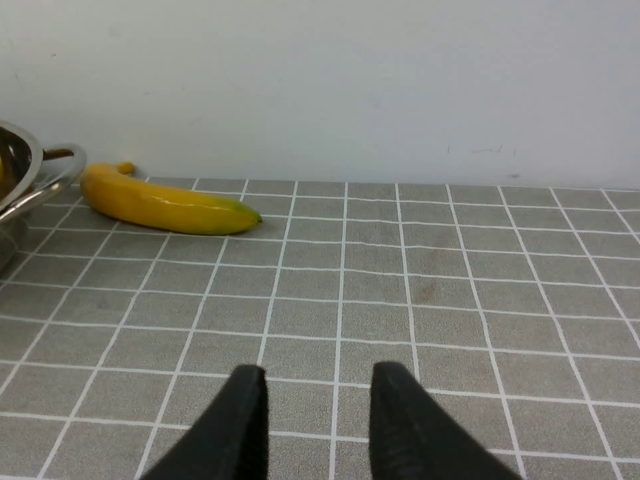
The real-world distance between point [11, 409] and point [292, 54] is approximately 13 in.
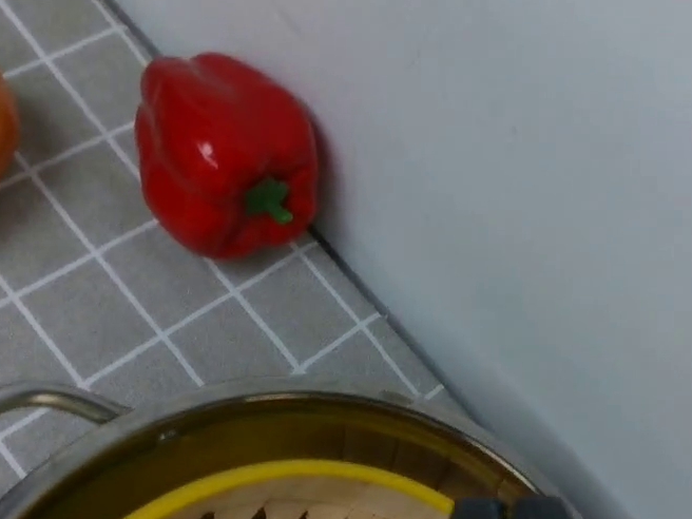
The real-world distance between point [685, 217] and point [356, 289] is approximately 8 in.
